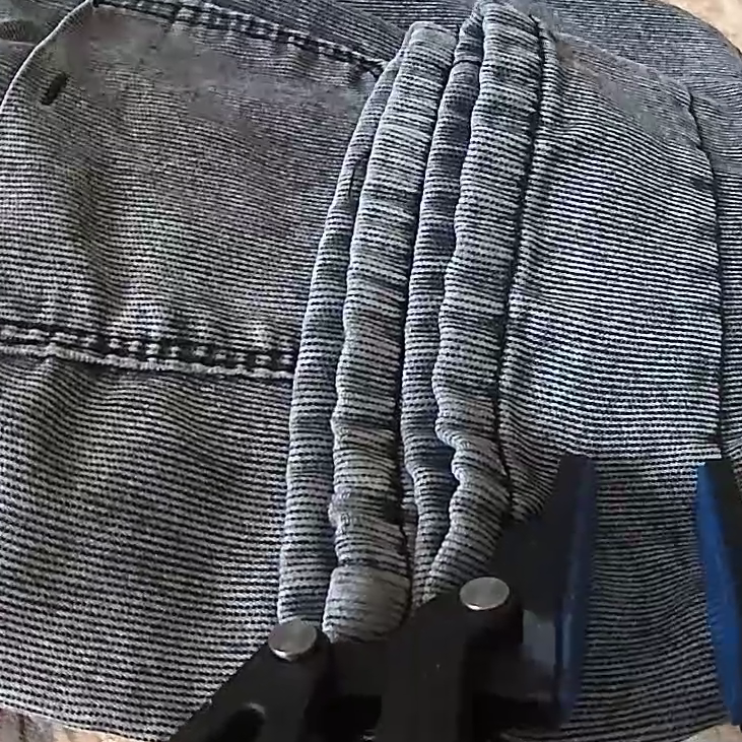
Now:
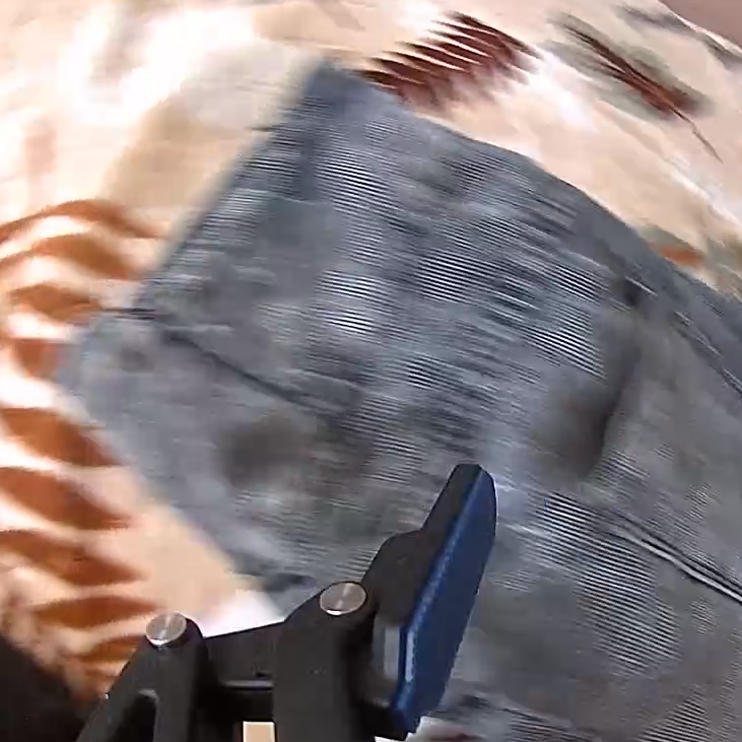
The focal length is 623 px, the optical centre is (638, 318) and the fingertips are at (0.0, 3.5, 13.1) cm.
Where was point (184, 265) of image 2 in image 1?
out of view
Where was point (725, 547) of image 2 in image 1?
[218, 290]
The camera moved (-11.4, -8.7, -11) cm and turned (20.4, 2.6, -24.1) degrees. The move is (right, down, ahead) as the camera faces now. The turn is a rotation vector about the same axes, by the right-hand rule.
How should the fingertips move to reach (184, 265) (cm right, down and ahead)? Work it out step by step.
Same point in image 1: out of view, so can't triangulate
Estimated depth ≈ 15.0 cm
Right of the camera ≈ -13.6 cm
Down from the camera ≈ -1.6 cm
From the fingertips = (right, down, depth) - fingertips = (-13.6, -1.6, 15.0) - (0.0, 3.5, 13.1) = (-13.6, -5.1, 1.9) cm
Would closing now pinch that exact spot? no
